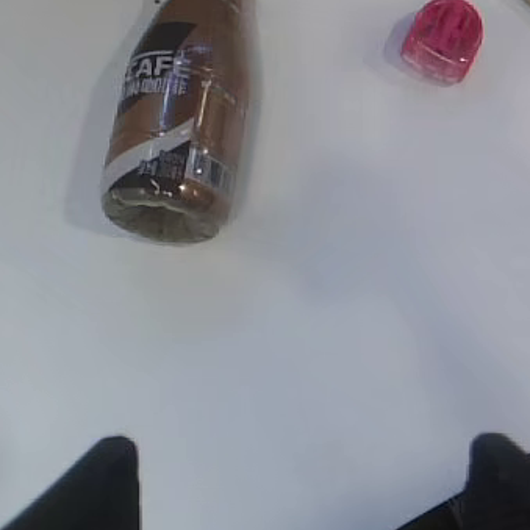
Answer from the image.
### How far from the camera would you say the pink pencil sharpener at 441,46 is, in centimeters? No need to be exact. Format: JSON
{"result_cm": 39}

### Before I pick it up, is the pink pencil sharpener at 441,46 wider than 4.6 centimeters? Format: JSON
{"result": false}

